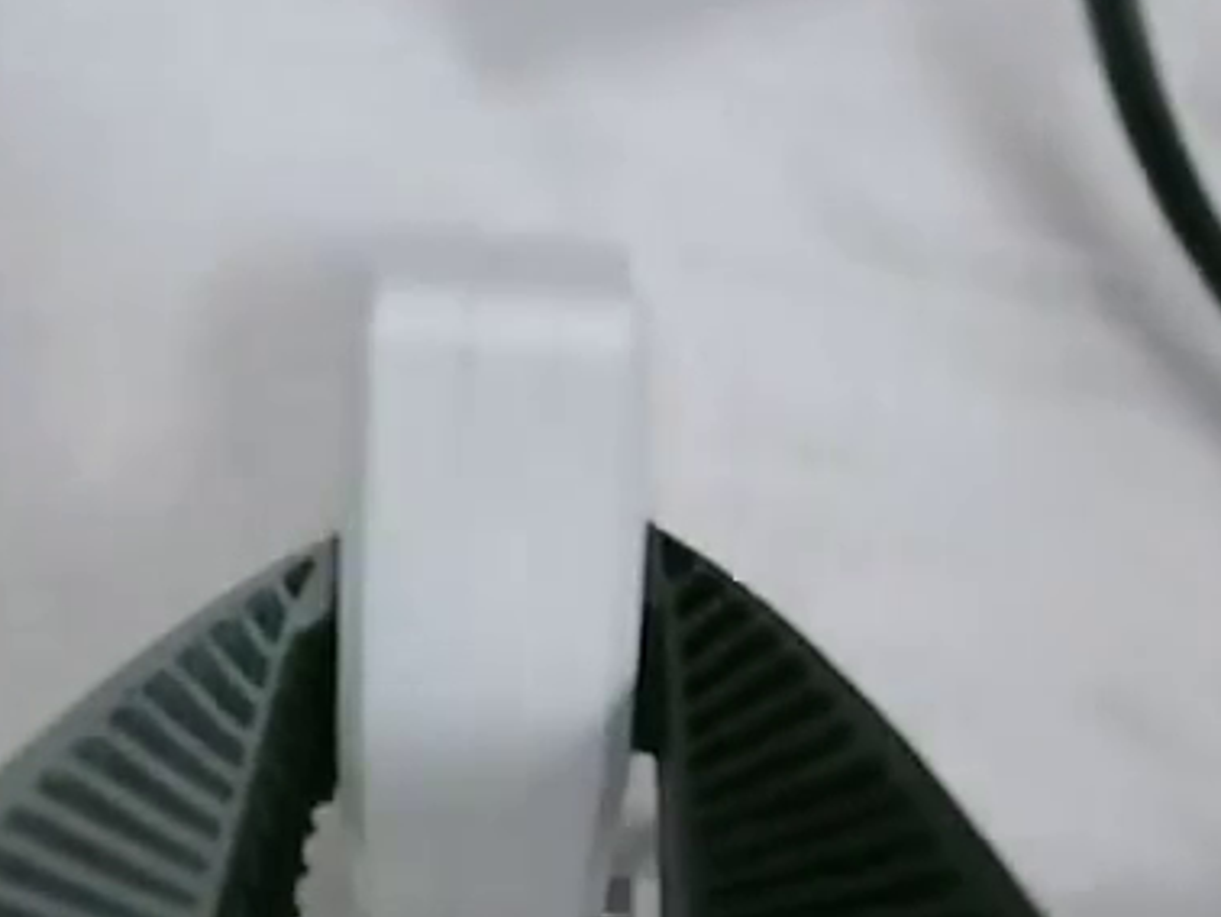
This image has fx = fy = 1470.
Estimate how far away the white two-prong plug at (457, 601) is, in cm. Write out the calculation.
True span ≈ 2.2 cm
Edges: (341, 594), (637, 614)
Apparent span = √((637 - 341)² + (614 - 594)²) = 297 px
Depth = focal length · true span / apparent span = 1470 · 2.2 / 297 = 10.9 cm
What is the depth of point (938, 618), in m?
0.12
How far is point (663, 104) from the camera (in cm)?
12.0
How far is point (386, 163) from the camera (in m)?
0.12
